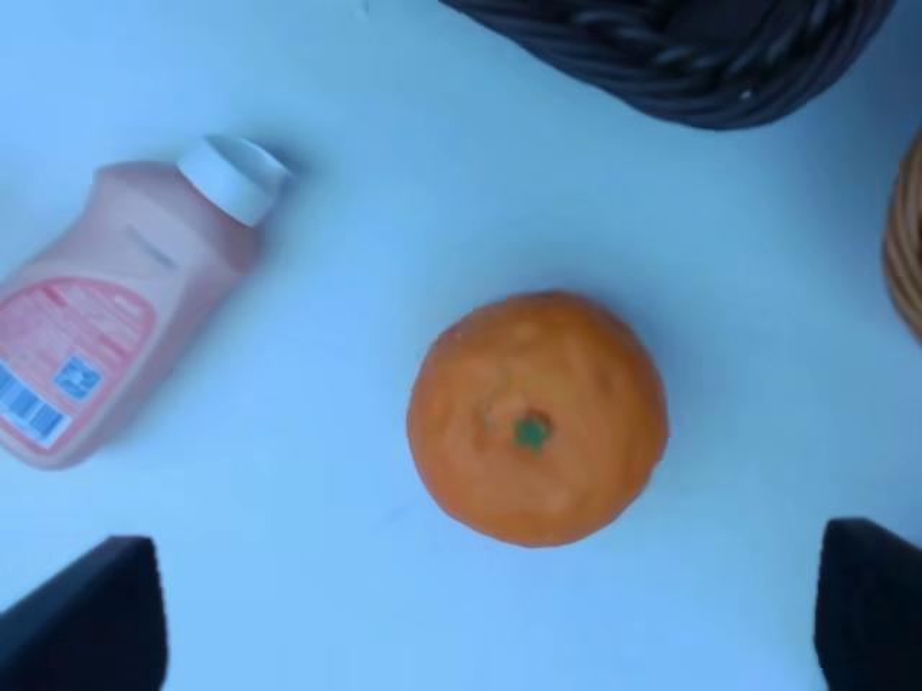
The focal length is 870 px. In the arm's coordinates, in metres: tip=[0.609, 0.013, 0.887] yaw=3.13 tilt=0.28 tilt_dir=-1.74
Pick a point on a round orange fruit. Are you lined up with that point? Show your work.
Round orange fruit: at (536, 418)
Spot straight below the gripper: (457, 423)
Gap right in the picture ≈ 0.020 m
Gap up in the picture ≈ 0.002 m
Picture right, in the arm's axes = (cos(yaw), sin(yaw)) = (cos(3.13), sin(3.13)) = (-1.000, 0.012)
Picture up, in the arm's axes = (-sin(yaw), cos(yaw)) = (-0.012, -1.000)
Move = gap right × picture right + gap up × picture up = 0.020 × (-1.000, 0.012) + 0.002 × (-0.012, -1.000) = (-0.020, -0.002) m
Target = tip + move = (0.609, 0.013) + (-0.020, -0.002) = (0.589, 0.011) m
Length of the move = √((-0.020)² + (-0.002)²) = 0.02010 m
Lined up (within 0.02 m)? 0.02010 ≥ 0.02, so no
